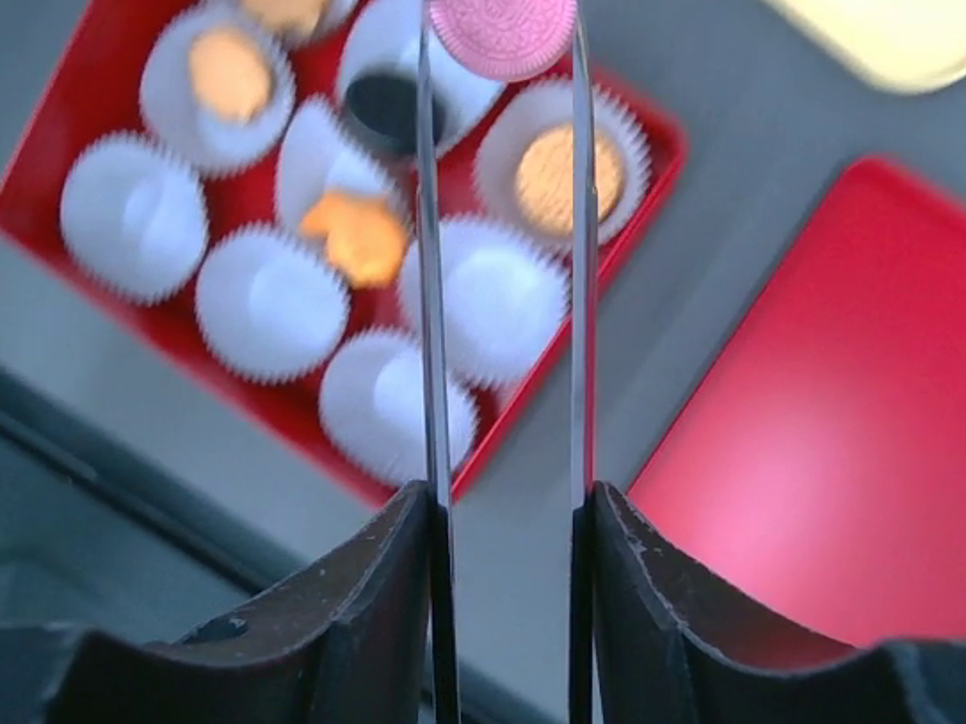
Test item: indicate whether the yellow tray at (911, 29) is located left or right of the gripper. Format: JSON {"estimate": "right"}
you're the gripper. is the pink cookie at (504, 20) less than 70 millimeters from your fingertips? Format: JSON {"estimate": false}
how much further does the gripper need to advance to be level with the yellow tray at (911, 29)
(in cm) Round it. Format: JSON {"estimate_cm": 24}
